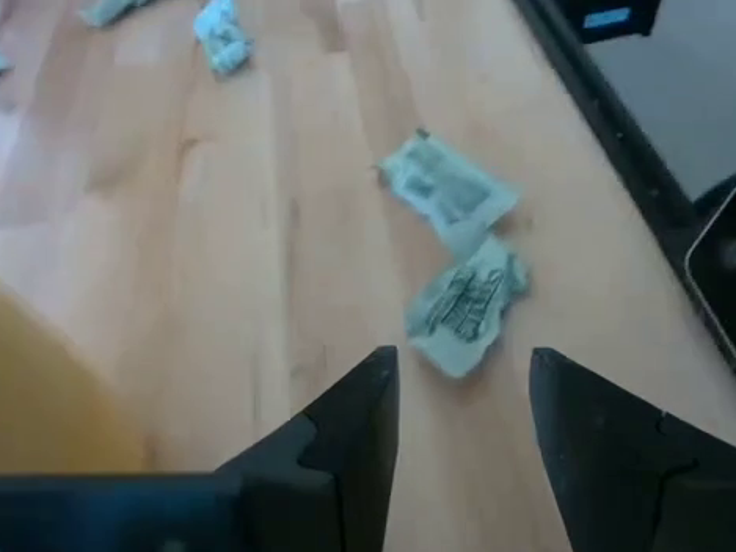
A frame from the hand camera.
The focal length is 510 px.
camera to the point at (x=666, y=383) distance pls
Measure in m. 0.150 meters.
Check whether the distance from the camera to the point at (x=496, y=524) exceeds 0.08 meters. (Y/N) Y.
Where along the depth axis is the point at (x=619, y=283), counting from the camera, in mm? 171 millimeters.
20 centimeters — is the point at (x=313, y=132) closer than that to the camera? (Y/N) N.
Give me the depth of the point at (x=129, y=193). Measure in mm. 242 millimeters.
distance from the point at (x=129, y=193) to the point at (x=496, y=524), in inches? 8.2 inches.
